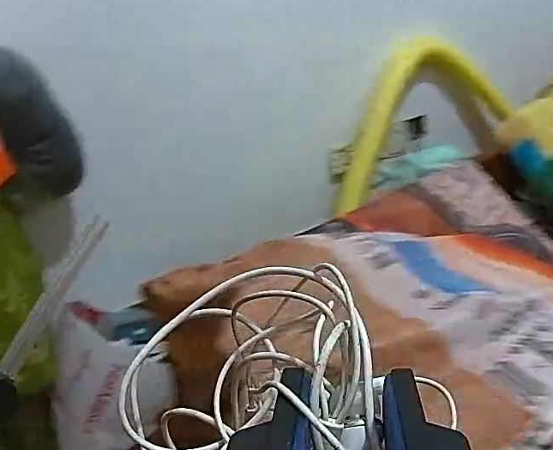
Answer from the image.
quick check: the spot at 9,411 or the spot at 519,413 closer to cam? the spot at 9,411
Depth reading at the spot at 233,216? 52.2 inches
What is the distance between the spot at 431,336 and the spot at 63,25, measured point to point? 36.4 inches
Less than 90 inches between the lens and the spot at 63,25? Reply YES or NO. YES
Which one is closer up, the spot at 431,336 or the spot at 295,185? the spot at 431,336
Give me the depth of the spot at 119,338. 41.1 inches
distance from the spot at 9,411 to the spot at 233,216? 44.8 inches
Distance of the spot at 295,185 relative to the spot at 119,338? 23.3 inches
